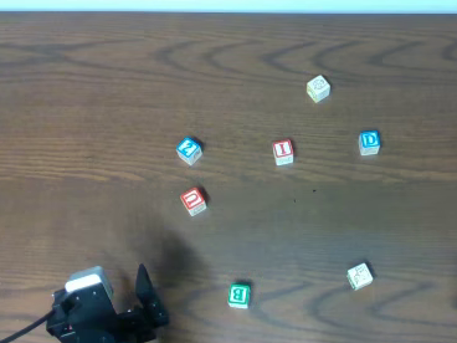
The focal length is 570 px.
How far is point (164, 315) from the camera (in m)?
0.74
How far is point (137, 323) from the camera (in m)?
0.71
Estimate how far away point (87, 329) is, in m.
0.61
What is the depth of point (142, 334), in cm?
72.7
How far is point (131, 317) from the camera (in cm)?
69.7
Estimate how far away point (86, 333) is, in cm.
60.4
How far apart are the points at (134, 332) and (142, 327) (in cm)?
1.3
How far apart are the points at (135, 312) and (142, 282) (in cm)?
5.1
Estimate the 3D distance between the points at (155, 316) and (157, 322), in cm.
1.4
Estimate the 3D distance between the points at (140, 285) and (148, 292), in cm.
2.2
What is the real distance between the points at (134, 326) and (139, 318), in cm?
1.6
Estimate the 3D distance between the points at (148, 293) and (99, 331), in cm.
11.3
